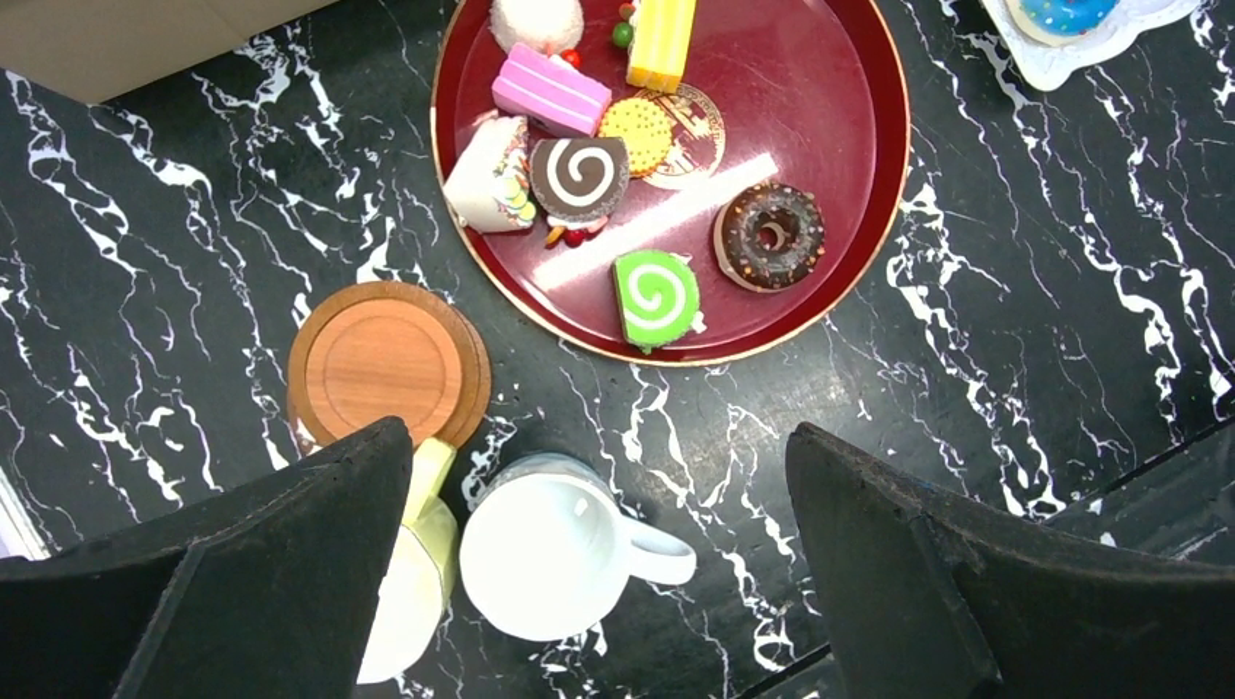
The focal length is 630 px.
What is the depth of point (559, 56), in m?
0.387
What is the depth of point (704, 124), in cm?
41.3
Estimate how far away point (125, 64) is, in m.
0.352
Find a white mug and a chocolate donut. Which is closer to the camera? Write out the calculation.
White mug: at (555, 552), depth ≈ 33.6 cm
Chocolate donut: at (774, 207), depth ≈ 38.5 cm
Compare the depths: 33.6 < 38.5
Answer: white mug
